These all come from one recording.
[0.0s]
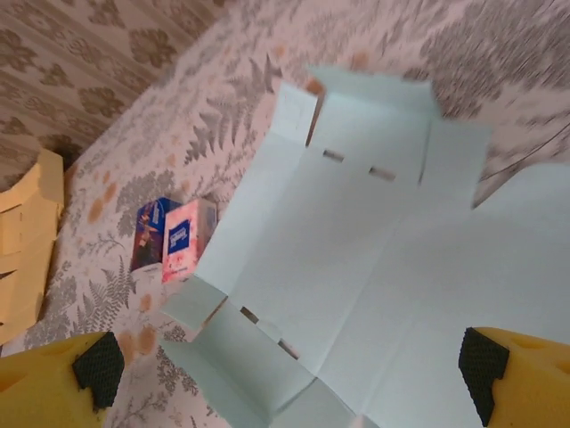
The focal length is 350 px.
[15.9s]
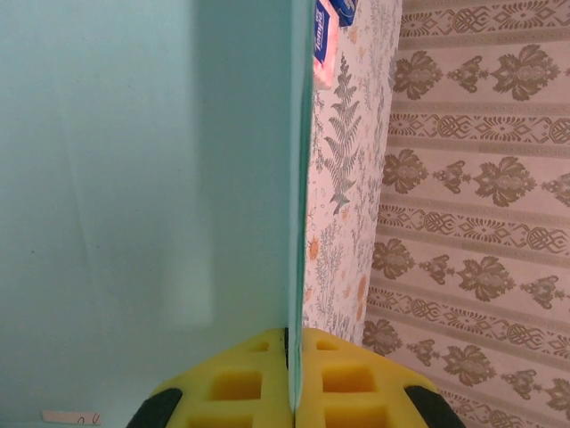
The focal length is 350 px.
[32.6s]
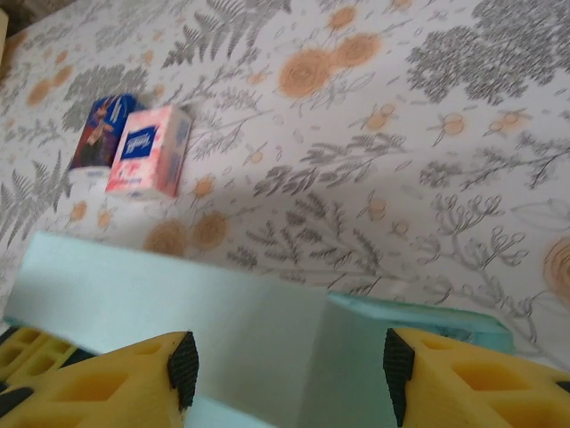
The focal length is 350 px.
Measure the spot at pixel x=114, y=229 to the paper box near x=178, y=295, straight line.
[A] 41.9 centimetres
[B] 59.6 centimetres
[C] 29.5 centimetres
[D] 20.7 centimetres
[D]

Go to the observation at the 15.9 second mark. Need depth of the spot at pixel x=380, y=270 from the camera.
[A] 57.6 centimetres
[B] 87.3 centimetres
[A]

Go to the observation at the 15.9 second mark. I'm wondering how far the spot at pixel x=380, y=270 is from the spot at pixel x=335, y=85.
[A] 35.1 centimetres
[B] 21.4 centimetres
[A]

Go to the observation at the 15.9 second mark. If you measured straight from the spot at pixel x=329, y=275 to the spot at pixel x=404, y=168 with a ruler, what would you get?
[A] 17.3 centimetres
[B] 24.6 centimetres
[B]

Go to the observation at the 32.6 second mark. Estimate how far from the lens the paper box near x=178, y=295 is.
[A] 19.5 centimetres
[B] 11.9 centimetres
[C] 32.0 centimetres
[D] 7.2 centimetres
[B]

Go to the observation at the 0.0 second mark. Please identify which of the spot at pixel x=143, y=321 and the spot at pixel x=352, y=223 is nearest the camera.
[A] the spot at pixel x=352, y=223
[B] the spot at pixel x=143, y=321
[A]

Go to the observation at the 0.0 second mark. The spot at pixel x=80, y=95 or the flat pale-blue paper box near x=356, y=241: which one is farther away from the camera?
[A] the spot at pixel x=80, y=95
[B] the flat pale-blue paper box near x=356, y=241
[A]

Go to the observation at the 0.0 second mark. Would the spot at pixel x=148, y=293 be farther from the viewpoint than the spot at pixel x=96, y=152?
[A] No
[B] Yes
[A]

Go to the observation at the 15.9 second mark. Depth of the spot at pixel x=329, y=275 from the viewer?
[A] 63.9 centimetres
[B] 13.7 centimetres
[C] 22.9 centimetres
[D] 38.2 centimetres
[D]

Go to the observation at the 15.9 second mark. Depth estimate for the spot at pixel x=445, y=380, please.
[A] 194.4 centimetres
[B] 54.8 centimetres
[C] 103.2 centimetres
[B]

